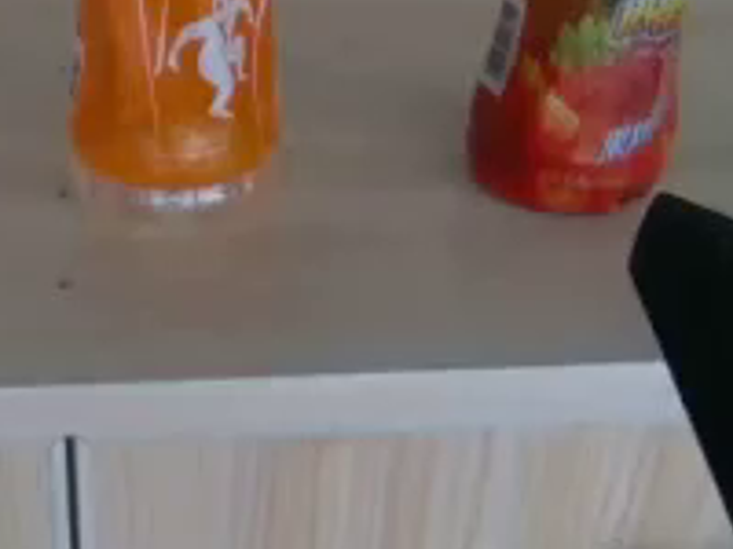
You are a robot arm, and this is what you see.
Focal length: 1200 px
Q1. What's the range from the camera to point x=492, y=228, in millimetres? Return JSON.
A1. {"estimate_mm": 391}

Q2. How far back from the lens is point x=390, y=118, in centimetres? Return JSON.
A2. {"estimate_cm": 44.8}

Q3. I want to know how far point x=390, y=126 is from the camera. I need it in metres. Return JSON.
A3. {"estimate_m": 0.443}

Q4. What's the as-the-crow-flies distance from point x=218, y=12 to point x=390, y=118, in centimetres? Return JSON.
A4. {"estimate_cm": 12.2}

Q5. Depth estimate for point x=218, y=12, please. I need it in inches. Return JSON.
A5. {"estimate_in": 13.3}

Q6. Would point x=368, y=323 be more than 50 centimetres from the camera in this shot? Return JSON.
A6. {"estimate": false}

